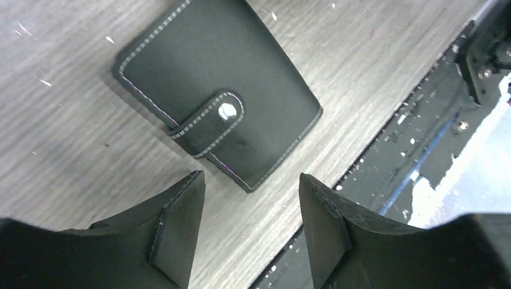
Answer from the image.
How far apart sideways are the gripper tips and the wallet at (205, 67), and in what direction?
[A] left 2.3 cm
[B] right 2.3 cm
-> A
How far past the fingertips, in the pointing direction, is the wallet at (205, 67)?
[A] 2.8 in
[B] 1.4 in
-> B
